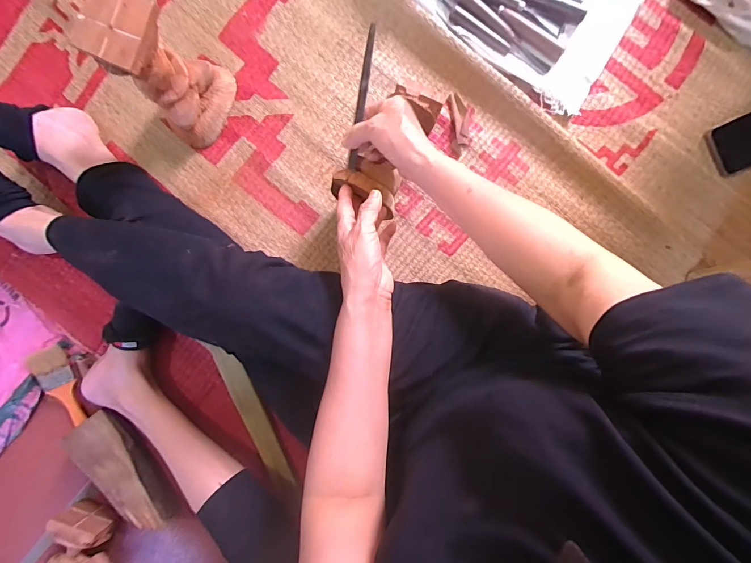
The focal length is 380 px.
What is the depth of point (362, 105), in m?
0.45
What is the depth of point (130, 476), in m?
0.54
